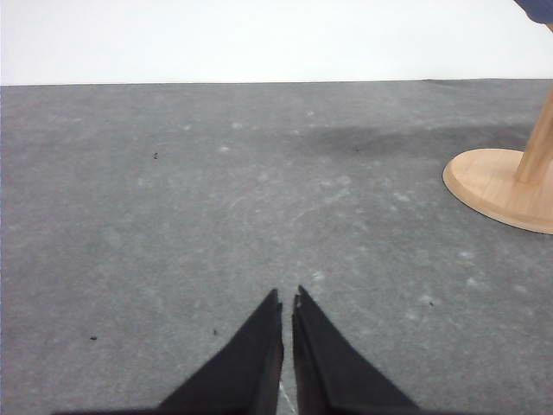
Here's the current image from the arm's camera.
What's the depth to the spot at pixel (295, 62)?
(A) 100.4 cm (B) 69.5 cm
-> B
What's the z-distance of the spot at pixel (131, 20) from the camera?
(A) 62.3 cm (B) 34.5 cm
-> A
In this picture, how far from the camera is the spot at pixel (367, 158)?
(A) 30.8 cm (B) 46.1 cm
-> B
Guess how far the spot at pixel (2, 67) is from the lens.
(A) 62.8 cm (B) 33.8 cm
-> A
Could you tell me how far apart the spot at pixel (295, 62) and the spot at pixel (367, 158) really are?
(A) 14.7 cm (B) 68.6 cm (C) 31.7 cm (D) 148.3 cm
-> C
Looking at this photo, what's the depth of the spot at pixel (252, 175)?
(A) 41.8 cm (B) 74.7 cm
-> A
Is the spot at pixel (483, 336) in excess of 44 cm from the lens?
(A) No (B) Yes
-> A
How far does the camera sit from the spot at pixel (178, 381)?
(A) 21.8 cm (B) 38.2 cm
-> A
